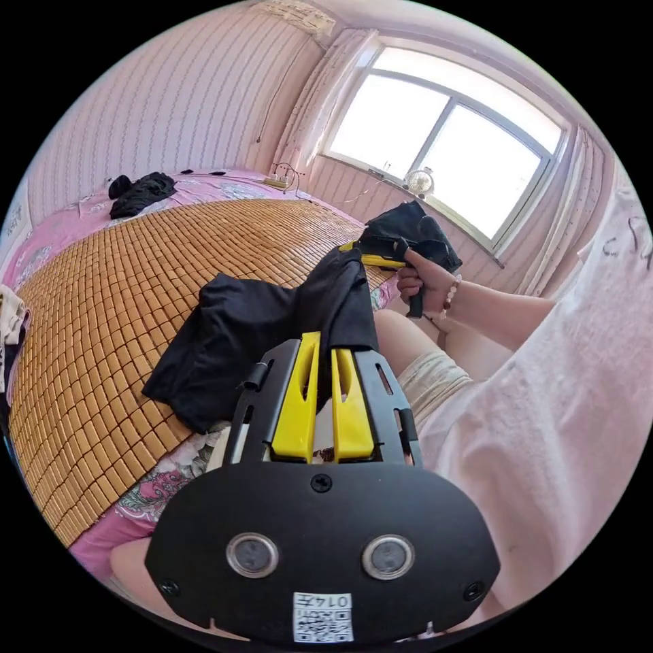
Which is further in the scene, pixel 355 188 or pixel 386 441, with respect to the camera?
pixel 355 188

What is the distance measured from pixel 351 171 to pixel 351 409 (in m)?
1.989

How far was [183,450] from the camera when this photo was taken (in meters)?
0.174

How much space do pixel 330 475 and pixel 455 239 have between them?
1767 millimetres

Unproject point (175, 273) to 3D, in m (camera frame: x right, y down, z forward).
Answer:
(-0.352, -0.136, 0.340)

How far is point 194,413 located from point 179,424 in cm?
2.8

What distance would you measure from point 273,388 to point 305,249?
60.9 centimetres

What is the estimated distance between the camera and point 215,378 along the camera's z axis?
0.802 ft

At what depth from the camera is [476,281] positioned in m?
1.299

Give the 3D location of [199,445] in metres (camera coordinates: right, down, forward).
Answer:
(-0.170, 0.146, 0.190)

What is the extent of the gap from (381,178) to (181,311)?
5.823ft

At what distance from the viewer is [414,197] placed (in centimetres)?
124.2

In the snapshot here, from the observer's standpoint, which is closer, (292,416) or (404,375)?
(292,416)

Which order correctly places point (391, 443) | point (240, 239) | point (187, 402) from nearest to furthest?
point (391, 443) → point (187, 402) → point (240, 239)

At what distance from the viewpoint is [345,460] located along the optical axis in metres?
0.060

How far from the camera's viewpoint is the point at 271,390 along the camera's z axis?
0.080 metres

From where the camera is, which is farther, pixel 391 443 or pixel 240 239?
pixel 240 239

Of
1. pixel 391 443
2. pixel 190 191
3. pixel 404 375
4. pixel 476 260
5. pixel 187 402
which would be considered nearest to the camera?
pixel 391 443

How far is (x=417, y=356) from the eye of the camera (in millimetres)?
316

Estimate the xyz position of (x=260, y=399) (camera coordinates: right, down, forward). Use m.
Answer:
(-0.029, 0.028, 0.075)

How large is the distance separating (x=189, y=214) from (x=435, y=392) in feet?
2.937

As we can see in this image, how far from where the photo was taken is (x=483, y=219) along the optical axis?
3.795ft

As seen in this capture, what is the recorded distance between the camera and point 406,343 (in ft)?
1.154
